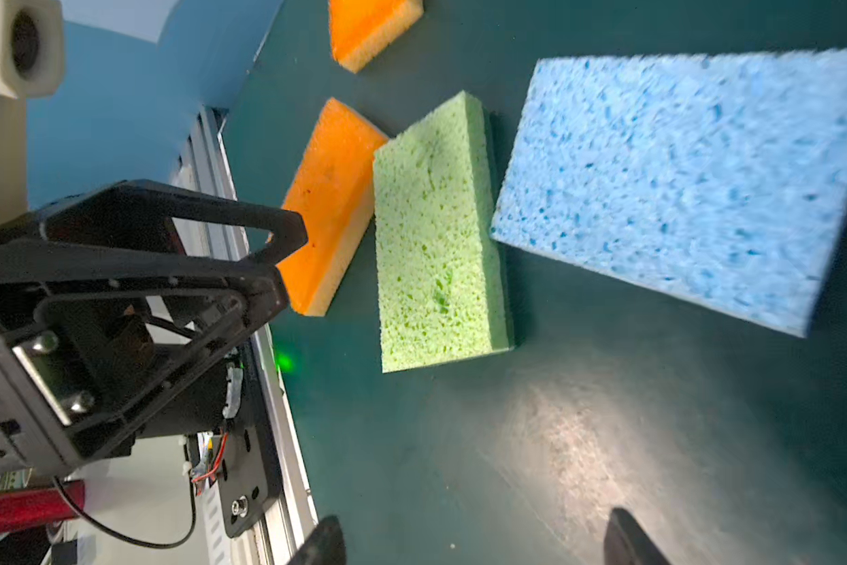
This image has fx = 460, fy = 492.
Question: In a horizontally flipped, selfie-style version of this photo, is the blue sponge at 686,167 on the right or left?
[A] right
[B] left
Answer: [B] left

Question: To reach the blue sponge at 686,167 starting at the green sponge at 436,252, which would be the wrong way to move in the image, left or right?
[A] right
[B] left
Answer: [B] left

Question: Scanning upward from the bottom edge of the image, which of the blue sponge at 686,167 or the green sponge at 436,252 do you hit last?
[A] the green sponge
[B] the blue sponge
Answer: [B] the blue sponge

